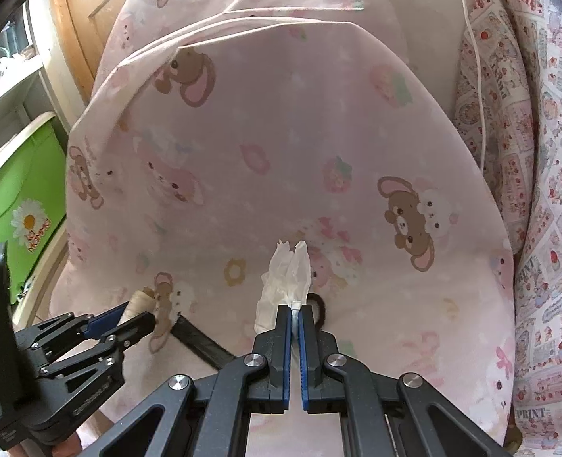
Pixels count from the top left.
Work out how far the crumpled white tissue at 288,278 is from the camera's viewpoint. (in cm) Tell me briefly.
It's 13.4 cm away.

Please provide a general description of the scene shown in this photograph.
A black gripper extends over a pale pink fabric printed with cartoon animals, flowers and strawberries, with a crumpled white tissue at its fingertips. A slim black object lies on the fabric, and a second black gripper is visible at the left. Patterned fabric hangs along the right side, and part of a shelving unit appears at the left edge.

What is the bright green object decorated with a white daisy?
It appears to be a green storage bin or container.

